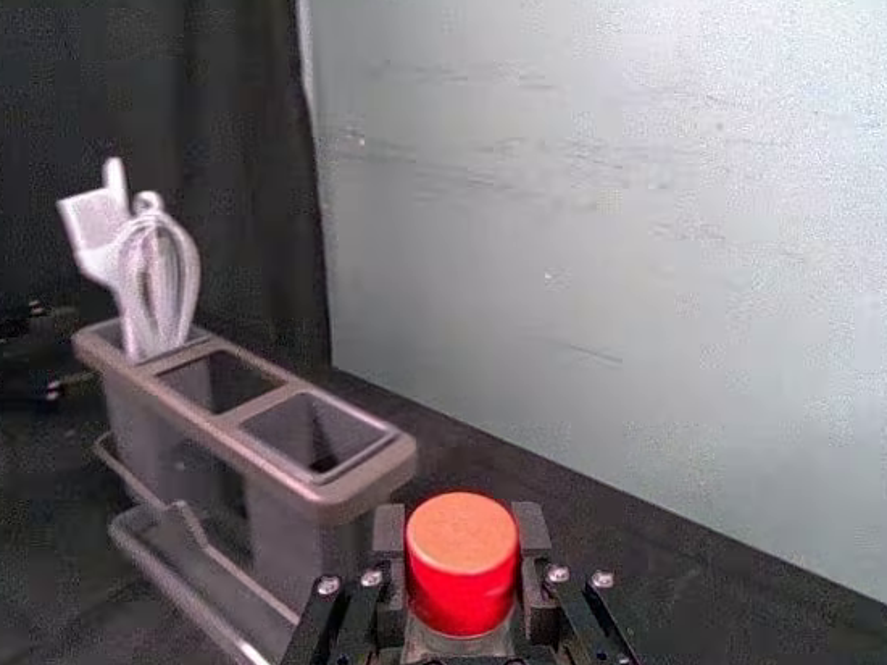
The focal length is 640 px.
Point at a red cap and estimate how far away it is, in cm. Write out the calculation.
Location: (460, 535)
Endpoints: (408, 564), (516, 564)
Size in the image = 516 − 408 = 108 px
True size ≈ 2.4 cm
Depth = focal length × true size / size in the image = 640 × 2.4 / 108 = 14.2 cm
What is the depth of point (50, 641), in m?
0.373
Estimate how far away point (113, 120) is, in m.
0.880
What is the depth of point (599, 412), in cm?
85.0
